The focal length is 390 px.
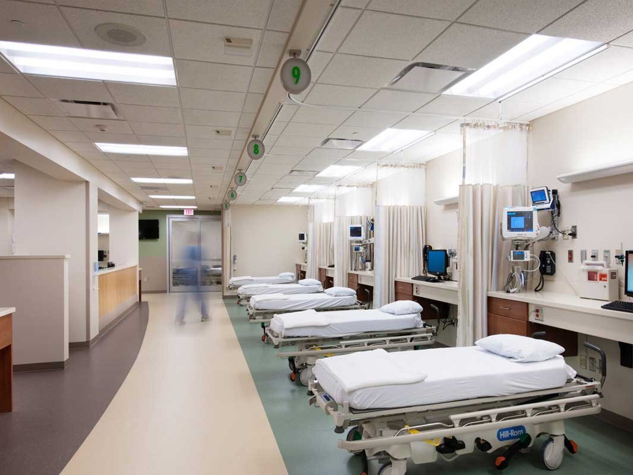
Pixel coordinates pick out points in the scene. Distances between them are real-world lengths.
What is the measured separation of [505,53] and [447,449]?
303 cm

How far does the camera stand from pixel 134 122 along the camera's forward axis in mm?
4765

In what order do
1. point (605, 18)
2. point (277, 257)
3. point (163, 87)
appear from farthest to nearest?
point (277, 257)
point (163, 87)
point (605, 18)

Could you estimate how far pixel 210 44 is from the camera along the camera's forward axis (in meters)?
3.04

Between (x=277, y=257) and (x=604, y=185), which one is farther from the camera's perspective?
(x=277, y=257)

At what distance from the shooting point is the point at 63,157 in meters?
5.65

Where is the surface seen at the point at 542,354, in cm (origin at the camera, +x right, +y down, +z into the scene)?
(172, 89, 301)

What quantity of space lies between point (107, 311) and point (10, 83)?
5.39 metres

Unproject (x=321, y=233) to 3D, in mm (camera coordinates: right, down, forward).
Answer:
(125, -97, 10571)

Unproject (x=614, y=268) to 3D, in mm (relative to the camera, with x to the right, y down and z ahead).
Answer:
(2817, 291, 3737)

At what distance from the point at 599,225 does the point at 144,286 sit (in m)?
14.0

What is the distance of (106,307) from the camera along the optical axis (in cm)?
786

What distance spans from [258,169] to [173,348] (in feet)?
11.4

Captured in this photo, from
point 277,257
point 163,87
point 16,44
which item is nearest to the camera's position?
point 16,44

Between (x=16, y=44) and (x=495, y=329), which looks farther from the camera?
(x=495, y=329)

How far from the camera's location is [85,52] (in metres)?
3.24

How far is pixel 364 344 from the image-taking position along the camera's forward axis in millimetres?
4822

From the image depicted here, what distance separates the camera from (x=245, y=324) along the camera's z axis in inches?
325

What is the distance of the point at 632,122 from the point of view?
367 centimetres

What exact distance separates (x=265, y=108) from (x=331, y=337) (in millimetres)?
2789

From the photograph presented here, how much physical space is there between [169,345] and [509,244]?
5353 millimetres

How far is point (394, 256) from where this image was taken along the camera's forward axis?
6600 millimetres
